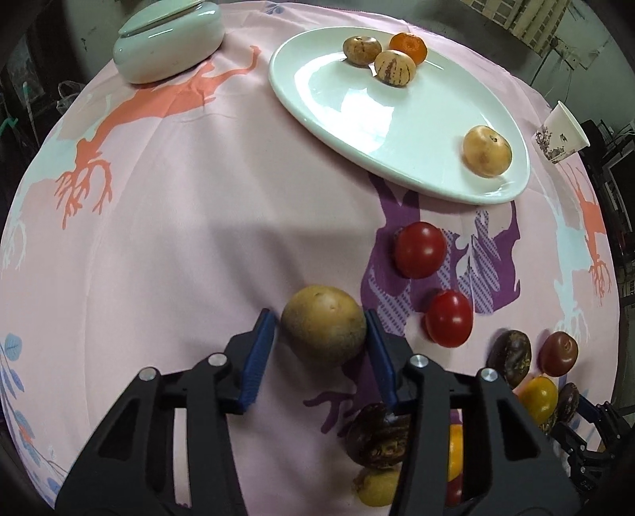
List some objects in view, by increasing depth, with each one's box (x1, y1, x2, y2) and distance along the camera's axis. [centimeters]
- dark brown dried date: [345, 403, 410, 469], 8.9 cm
- red cherry tomato: [423, 291, 473, 348], 11.0 cm
- red cherry tomato: [394, 221, 446, 279], 12.0 cm
- white oval plate: [269, 27, 530, 205], 17.2 cm

